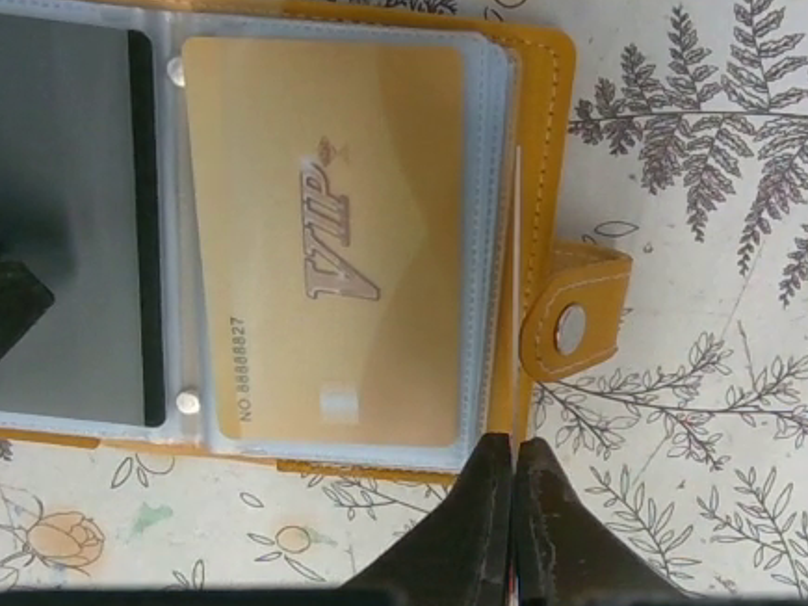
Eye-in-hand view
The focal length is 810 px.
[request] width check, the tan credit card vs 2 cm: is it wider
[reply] Yep
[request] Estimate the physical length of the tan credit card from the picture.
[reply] I'd say 8.4 cm.
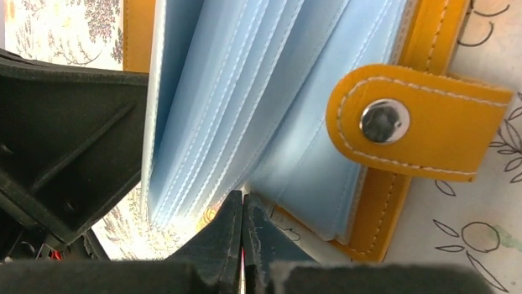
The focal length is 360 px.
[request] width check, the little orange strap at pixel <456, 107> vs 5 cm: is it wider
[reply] Nope
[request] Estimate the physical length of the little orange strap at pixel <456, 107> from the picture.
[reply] I'd say 3.5 cm.
